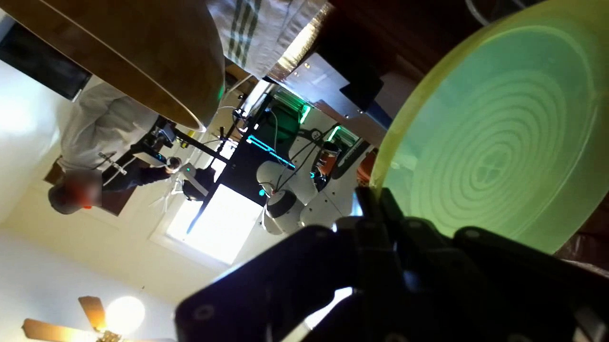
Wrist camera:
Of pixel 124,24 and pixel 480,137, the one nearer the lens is pixel 480,137.
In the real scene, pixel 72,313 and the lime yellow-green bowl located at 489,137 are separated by 334.4 centimetres, point to point.
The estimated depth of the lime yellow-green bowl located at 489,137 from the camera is 19.2 centimetres.
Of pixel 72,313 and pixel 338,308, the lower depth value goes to pixel 338,308.
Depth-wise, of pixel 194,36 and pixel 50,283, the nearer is pixel 194,36.
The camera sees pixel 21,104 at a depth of 250.5 centimetres.
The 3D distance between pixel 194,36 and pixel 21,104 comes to 293.1 centimetres.
